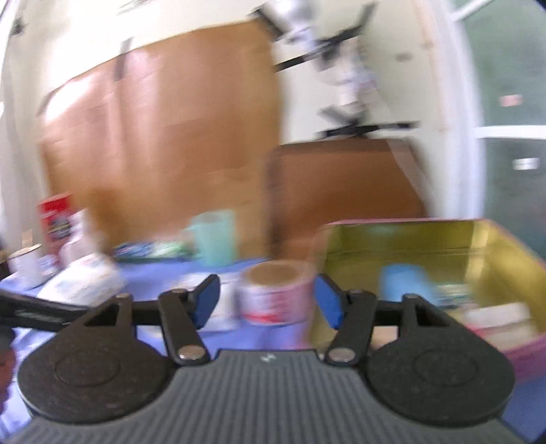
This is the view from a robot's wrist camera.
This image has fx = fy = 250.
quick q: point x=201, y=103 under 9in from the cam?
No.

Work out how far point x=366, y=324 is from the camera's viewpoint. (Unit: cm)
Roughly 6.9cm.

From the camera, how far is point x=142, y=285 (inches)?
Roughly 16.4in from the viewpoint.

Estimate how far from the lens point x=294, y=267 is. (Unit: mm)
Point x=294, y=267 sits about 320mm away.

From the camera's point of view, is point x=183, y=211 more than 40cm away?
Yes.

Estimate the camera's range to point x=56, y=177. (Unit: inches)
It's roughly 23.0in from the lens.

